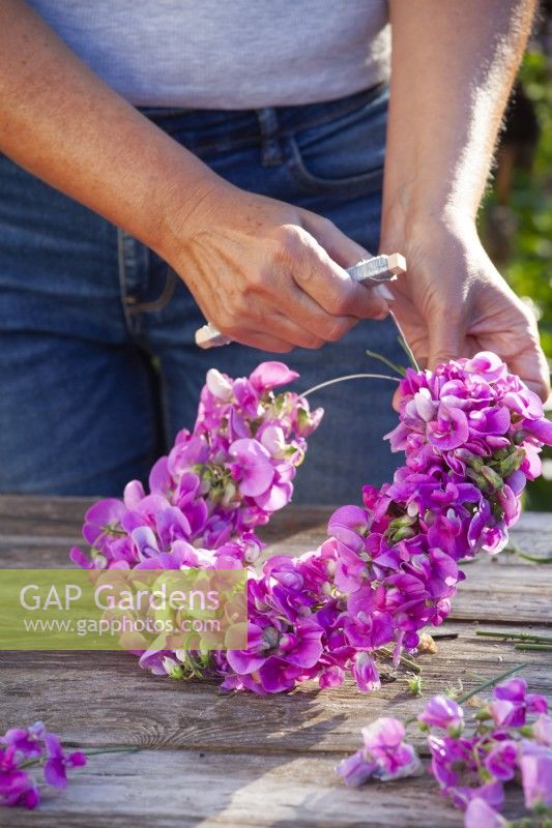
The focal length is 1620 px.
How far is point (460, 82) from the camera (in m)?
1.107
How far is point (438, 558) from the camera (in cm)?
85.5
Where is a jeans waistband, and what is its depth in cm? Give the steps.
Position in the image: (255, 120)
Edge pixels: (149, 118), (385, 95)
Size in pixels = √((385 − 149)² + (118 − 95)²) = 237 px
Real size ≈ 17.6 cm
Distance = focal length × real size ÷ size in pixels = 1620 × 17.6 ÷ 237 = 120.3 cm
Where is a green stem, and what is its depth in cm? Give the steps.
Position in the image: (482, 687)
Edge pixels: (405, 725), (529, 662)
Size in pixels = √((529 − 405)² + (725 − 662)²) = 139 px
Real size ≈ 7.6 cm
Distance = focal length × real size ÷ size in pixels = 1620 × 7.6 ÷ 139 = 88.6 cm
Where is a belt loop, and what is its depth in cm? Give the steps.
Position in the image: (269, 137)
Edge pixels: (266, 107), (272, 166)
Size in pixels = √((272 − 266)² + (166 − 107)²) = 59 px
Real size ≈ 4.4 cm
Distance = focal length × real size ÷ size in pixels = 1620 × 4.4 ÷ 59 = 120.8 cm
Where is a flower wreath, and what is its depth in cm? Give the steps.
Position in the image: (365, 542)
Edge pixels: (79, 563), (551, 443)
Size in pixels = √((551 − 79)² + (563 − 443)²) = 487 px
Real size ≈ 26.5 cm
Distance = focal length × real size ÷ size in pixels = 1620 × 26.5 ÷ 487 = 88.2 cm
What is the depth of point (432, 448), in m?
0.871
